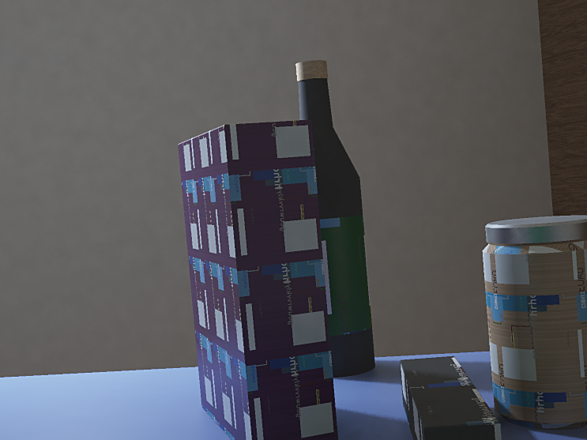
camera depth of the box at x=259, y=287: 0.55 m
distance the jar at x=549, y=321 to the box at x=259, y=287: 0.20 m
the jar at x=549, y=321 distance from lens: 0.56 m
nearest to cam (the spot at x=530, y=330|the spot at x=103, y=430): the spot at x=530, y=330
